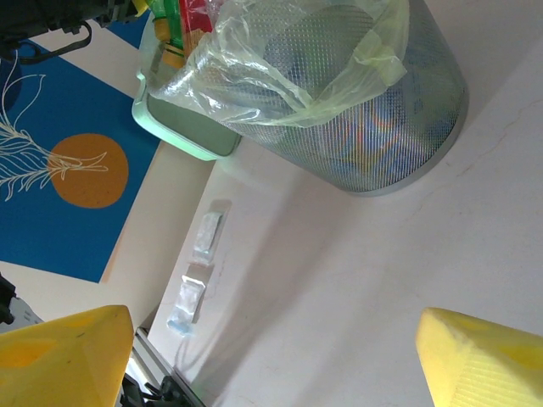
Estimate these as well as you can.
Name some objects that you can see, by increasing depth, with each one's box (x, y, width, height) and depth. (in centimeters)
1. clear plastic bag: [148, 0, 261, 127], 24.1 cm
2. metal mesh trash can: [223, 0, 245, 196], 33.9 cm
3. small white packet: [167, 276, 38, 60], 65.8 cm
4. blue art poster: [0, 58, 159, 224], 69.3 cm
5. green plastic tray: [132, 72, 109, 89], 69.3 cm
6. small white packet: [192, 211, 32, 55], 69.5 cm

